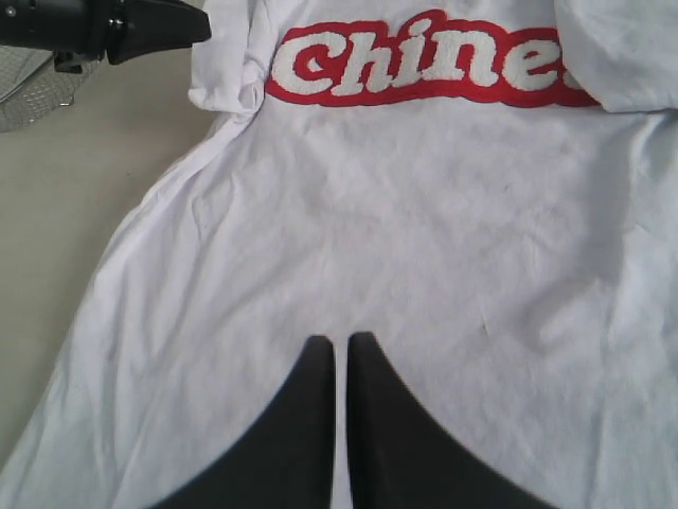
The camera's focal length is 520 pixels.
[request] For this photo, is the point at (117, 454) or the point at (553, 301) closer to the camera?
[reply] The point at (553, 301)
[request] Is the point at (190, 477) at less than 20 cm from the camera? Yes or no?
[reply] No
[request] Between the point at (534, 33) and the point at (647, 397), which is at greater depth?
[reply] The point at (534, 33)
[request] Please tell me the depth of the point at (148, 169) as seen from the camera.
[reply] 44.3 cm
